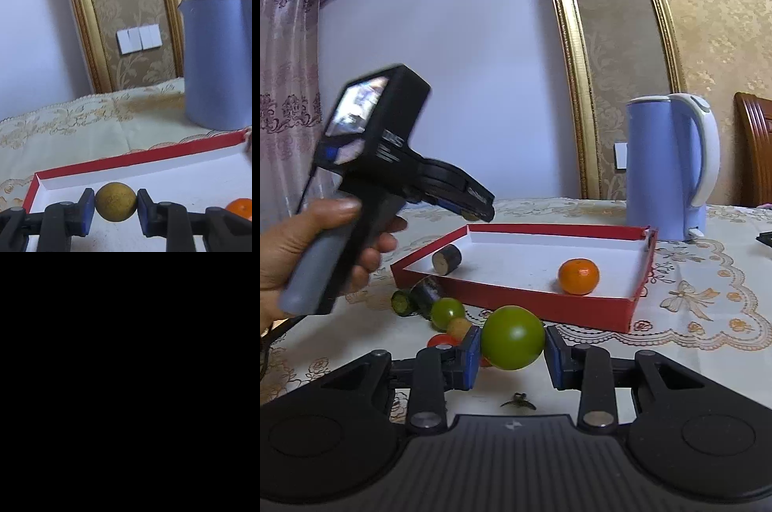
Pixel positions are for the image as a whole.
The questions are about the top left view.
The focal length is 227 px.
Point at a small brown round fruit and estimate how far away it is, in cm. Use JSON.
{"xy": [116, 201], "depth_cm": 12.9}
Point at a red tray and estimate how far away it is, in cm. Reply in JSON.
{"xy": [138, 157], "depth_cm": 30.2}
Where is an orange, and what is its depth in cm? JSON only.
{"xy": [245, 209], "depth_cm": 18.6}
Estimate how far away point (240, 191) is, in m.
0.242
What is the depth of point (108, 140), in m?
0.409
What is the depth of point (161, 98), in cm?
52.1
